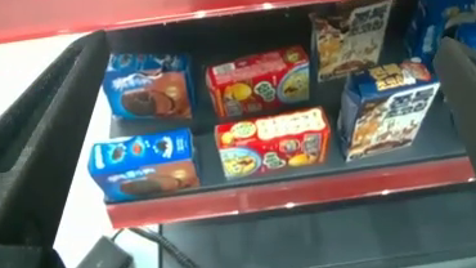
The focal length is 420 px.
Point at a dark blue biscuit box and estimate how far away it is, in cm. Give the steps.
Location: (142, 165)
Edges: (91, 174), (194, 158)
Span in pixels = √((194 - 91)² + (174 - 158)²) = 104 px
Physical span ≈ 13.4 cm
Depth = focal length · physical span / span in pixels = 420 · 13.4 / 104 = 54.1 cm
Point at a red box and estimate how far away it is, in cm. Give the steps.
Location: (261, 81)
Edges: (209, 95), (308, 70)
Span in pixels = √((308 - 209)² + (95 - 70)²) = 102 px
Physical span ≈ 15.0 cm
Depth = focal length · physical span / span in pixels = 420 · 15.0 / 102 = 61.8 cm
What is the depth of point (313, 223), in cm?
99.1
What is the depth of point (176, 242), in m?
0.999
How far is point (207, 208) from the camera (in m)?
0.611
